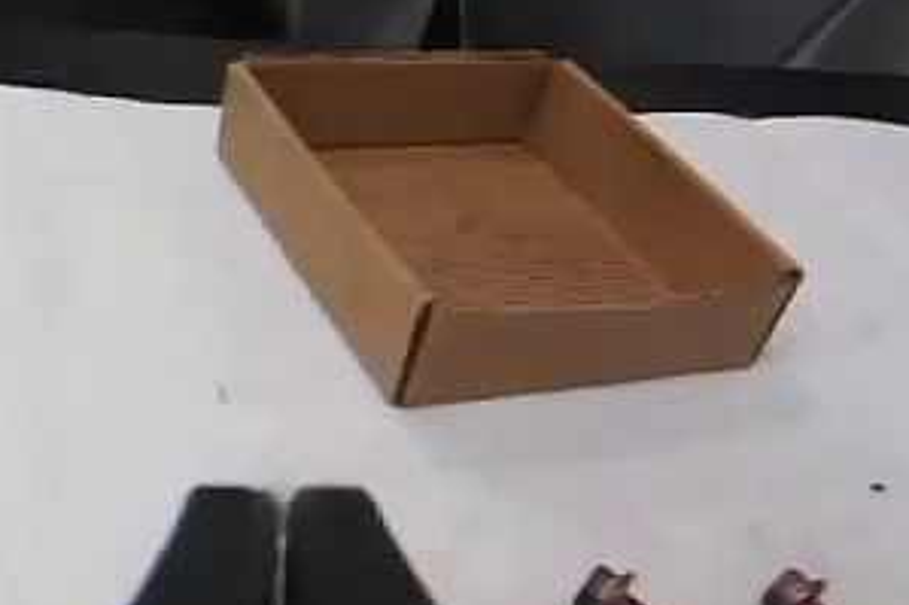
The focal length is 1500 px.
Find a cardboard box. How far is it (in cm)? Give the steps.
Location: (481, 214)
Edges: (274, 232), (745, 220)
Size in the image = √((745 - 274)² + (232 - 220)²) = 471 px
Actual size ≈ 16.5 cm
Distance = focal length × actual size / size in the image = 1500 × 16.5 / 471 = 52.5 cm
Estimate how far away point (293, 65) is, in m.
0.563
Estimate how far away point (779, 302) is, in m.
0.501
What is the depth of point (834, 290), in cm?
57.6
